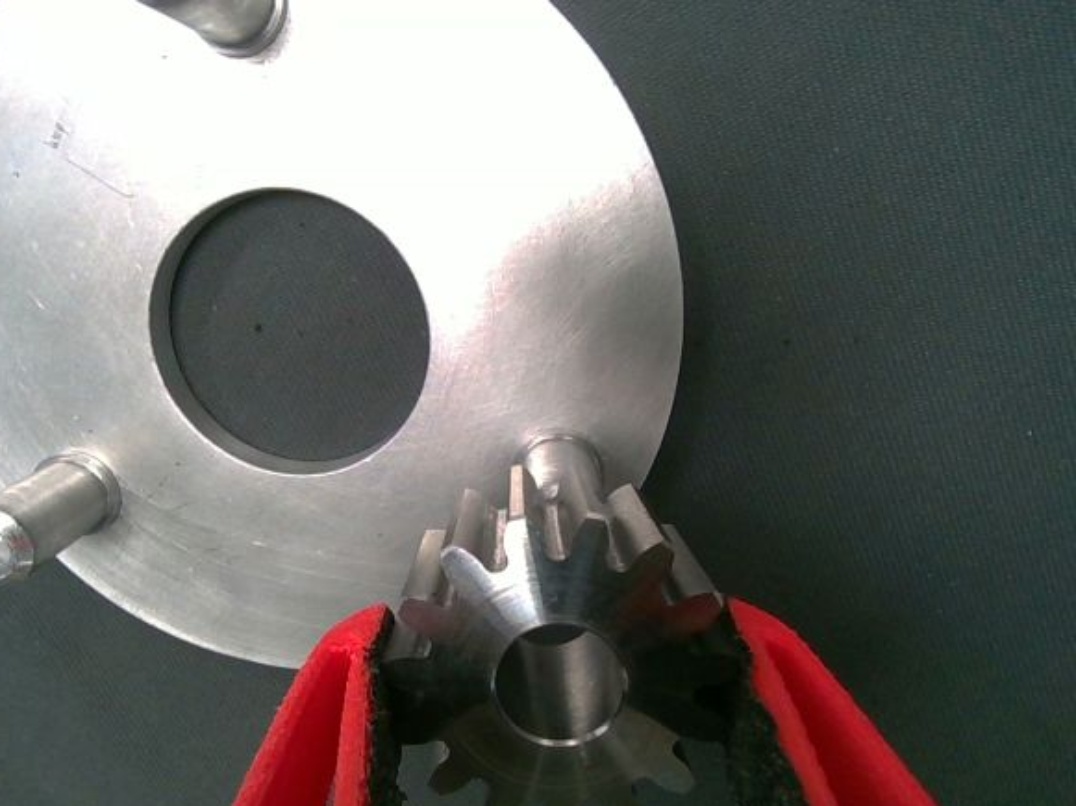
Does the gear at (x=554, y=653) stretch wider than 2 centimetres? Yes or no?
yes
